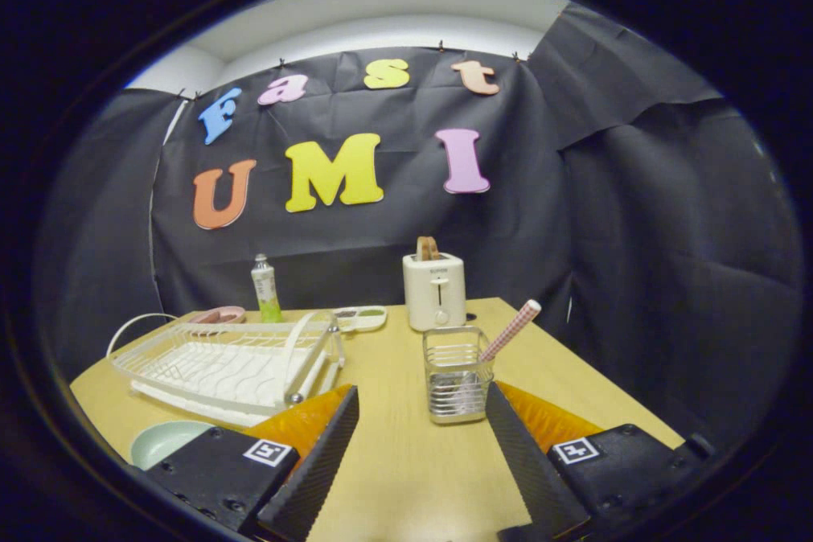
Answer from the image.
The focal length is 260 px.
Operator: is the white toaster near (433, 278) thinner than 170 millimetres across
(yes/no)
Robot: yes
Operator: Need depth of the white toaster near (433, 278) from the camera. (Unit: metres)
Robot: 0.525 metres
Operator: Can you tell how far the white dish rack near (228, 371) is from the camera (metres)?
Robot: 0.337 metres
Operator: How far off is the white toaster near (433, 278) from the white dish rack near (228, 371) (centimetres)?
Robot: 45.3 centimetres
